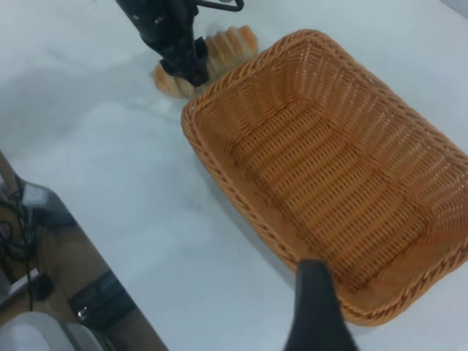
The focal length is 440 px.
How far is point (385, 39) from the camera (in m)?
0.59
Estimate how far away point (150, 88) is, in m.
0.59
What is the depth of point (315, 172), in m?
0.51
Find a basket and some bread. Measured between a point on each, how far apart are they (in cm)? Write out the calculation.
Basket: at (340, 175), depth: about 51.1 cm
Bread: at (232, 47), depth: about 55.6 cm
Gap in the image plane: about 20.3 cm
Depth gap = 55.6 - 51.1 = 4.5 cm
Straight-line distance = sqrt(gap in the image plane^2 + depth gap^2) = sqrt(20.3^2 + 4.5^2) = 20.8 cm
